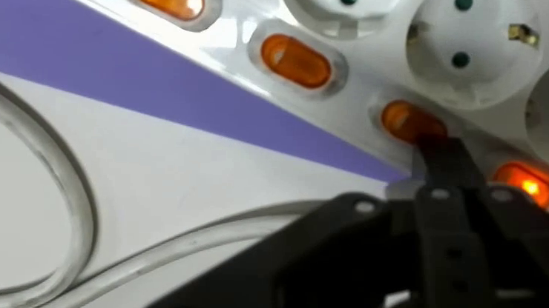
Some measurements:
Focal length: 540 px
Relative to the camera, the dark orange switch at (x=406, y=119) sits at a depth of 163 millimetres.
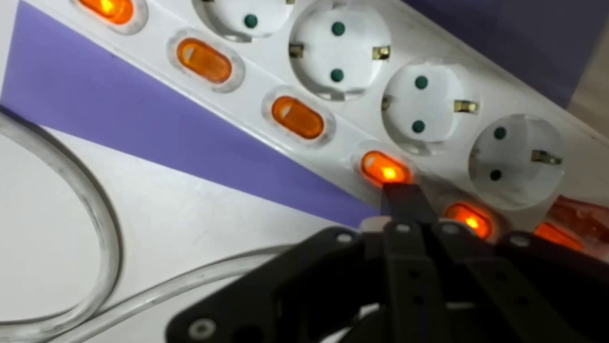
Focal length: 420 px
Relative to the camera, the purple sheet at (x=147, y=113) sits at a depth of 207 millimetres.
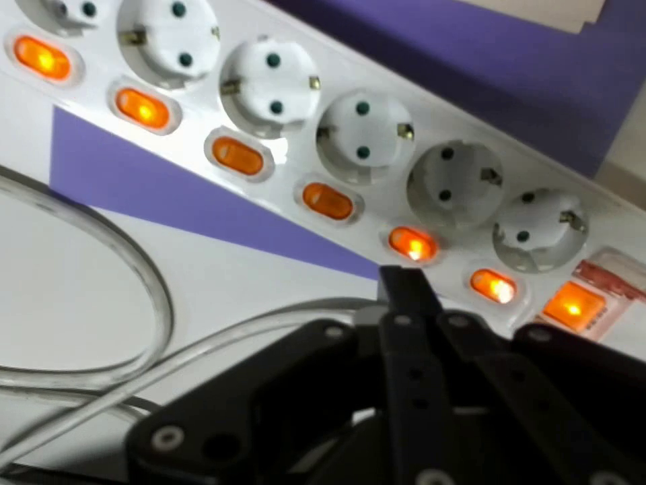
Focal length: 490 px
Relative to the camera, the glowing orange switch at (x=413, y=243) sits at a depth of 214 millimetres.
